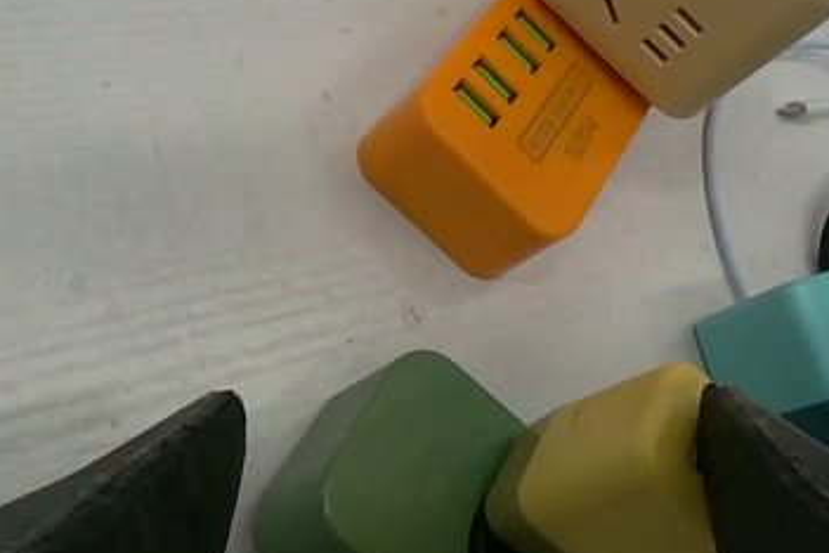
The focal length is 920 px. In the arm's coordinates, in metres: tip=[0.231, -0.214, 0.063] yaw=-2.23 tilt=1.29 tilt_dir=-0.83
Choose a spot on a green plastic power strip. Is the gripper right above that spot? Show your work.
Green plastic power strip: pixel (369, 509)
Going straight down, the gripper lands at: (394, 439)
Error right in the picture ≈ -0.005 m
Error up in the picture ≈ -0.014 m
Picture right, in the arm's axes = (cos(yaw), sin(yaw)) = (cos(-2.23), sin(-2.23)) = (-0.612, -0.790)
Picture up, in the arm's axes = (-sin(yaw), cos(yaw)) = (0.790, -0.612)
Move = error right * picture right + error up * picture up = -0.005 * (-0.612, -0.790) + (-0.014) * (0.790, -0.612) = (-0.008, 0.013) m
Target = tip + move = (0.231, -0.214) + (-0.008, 0.013) = (0.223, -0.201) m
Distance to move = sqrt((-0.008)^2 + 0.013^2) = 0.015 m
Lined up (within 0.02 m)? 0.015 < 0.02, so yes
